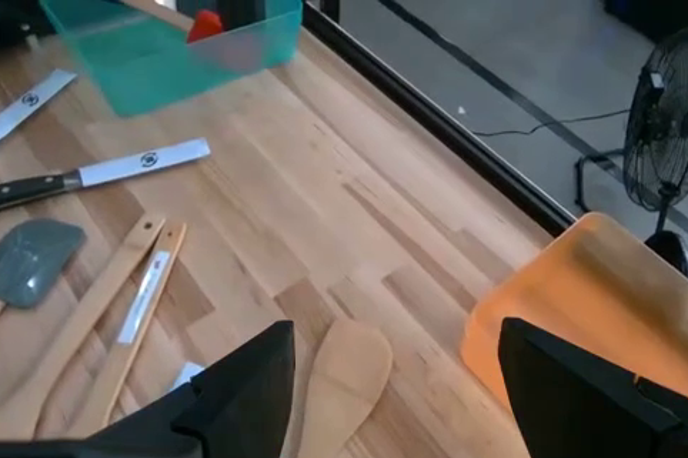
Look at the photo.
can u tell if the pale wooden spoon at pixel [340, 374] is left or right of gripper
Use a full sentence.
In the photo, the pale wooden spoon at pixel [340, 374] is found to the left of the gripper.
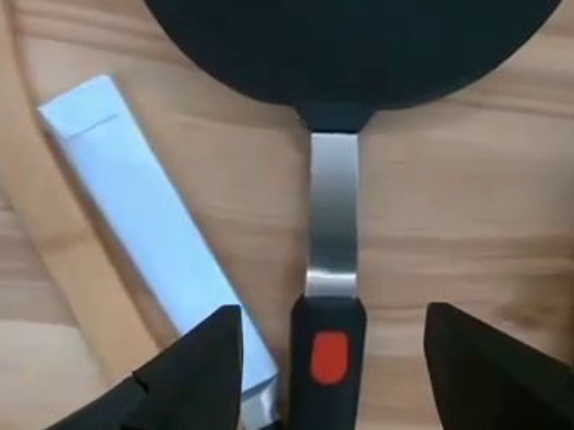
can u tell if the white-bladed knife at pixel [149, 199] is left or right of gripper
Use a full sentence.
In the photo, the white-bladed knife at pixel [149, 199] is found to the left of the gripper.
